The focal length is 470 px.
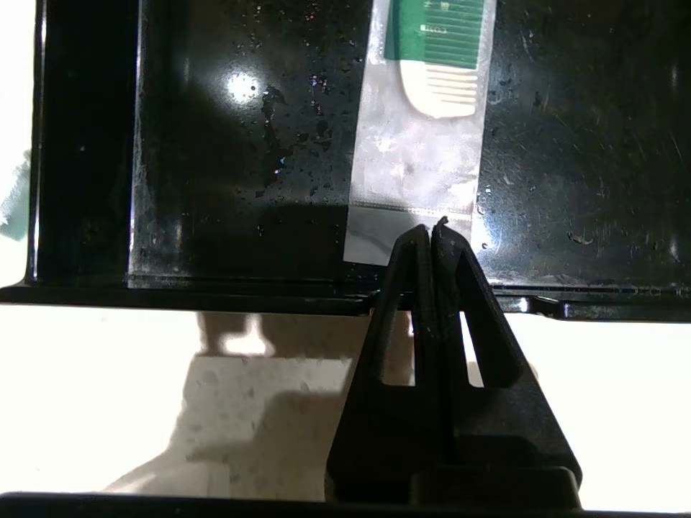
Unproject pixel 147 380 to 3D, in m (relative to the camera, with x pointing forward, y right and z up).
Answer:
(0.155, -0.062, -0.038)

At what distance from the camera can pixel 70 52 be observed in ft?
0.417

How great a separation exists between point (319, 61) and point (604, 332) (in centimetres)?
12.4

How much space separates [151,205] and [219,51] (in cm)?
5.1

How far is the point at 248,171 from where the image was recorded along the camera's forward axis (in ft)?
0.481

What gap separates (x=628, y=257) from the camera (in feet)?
0.453

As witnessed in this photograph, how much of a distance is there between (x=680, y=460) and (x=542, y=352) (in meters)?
0.056

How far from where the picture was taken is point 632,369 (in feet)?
0.463

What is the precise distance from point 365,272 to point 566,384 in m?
0.074

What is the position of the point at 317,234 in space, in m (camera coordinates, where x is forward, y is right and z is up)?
(0.145, -0.008, 0.008)

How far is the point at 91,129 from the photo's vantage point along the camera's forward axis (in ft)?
0.440

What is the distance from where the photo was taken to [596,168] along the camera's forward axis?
13.9cm

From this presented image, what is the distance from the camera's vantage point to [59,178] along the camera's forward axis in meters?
0.125

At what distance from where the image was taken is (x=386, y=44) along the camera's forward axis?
0.141 metres

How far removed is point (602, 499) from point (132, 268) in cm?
16.4

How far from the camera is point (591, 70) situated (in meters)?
0.140

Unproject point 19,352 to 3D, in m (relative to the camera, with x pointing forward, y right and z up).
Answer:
(0.159, -0.103, -0.030)
